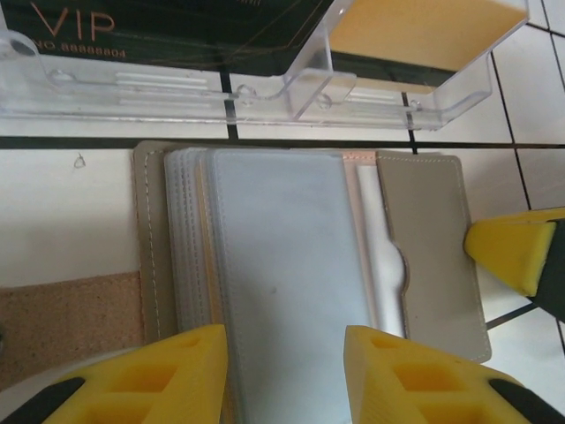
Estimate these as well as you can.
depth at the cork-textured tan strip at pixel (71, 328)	9.5 cm
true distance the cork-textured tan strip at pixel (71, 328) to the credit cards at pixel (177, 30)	9.3 cm
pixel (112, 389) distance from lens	6.3 cm
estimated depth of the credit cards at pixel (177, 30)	10.7 cm
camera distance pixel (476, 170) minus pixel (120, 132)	9.1 cm
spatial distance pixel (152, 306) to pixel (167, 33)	8.4 cm
